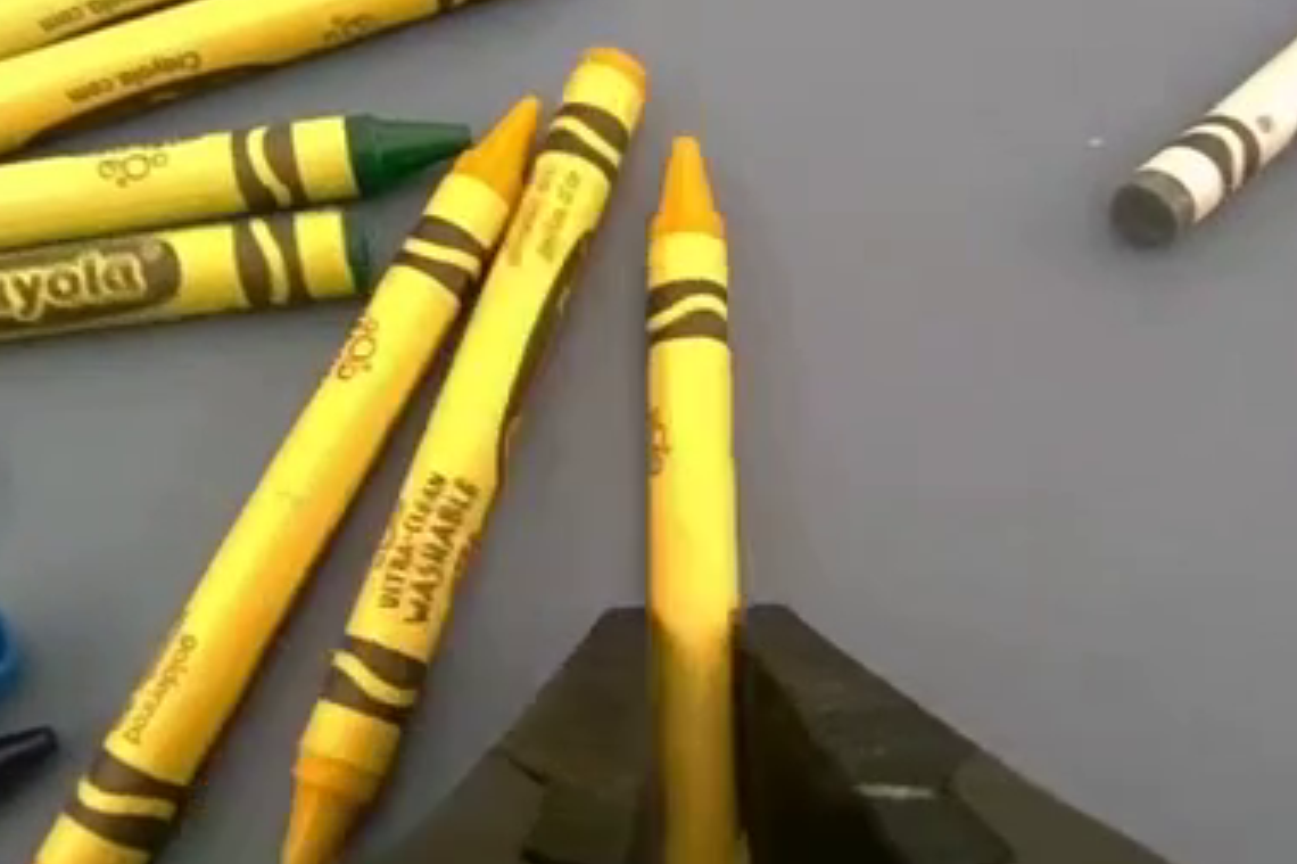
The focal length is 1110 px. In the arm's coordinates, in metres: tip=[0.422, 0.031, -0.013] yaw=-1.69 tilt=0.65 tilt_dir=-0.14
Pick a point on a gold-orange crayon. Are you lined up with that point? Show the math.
Gold-orange crayon: pixel (687, 397)
Where the gripper would land, going straight down: (701, 683)
Gap right in the image ≈ -0.002 m
Gap up in the image ≈ 0.027 m
Image right, in the arm's axes = (cos(yaw), sin(yaw)) = (cos(-1.69), sin(-1.69)) = (-0.119, -0.993)
Image up, in the arm's axes = (-sin(yaw), cos(yaw)) = (0.993, -0.119)
Move = gap right × image right + gap up × image up = -0.002 × (-0.119, -0.993) + 0.027 × (0.993, -0.119) = (0.027, -0.001) m
New position = tip + move = (0.422, 0.031) + (0.027, -0.001) = (0.449, 0.030) m
Distance to move = √(0.027² + (-0.001)²) = 0.027 m
Lined up (within 0.02 m)? 0.027 ≥ 0.02, so no
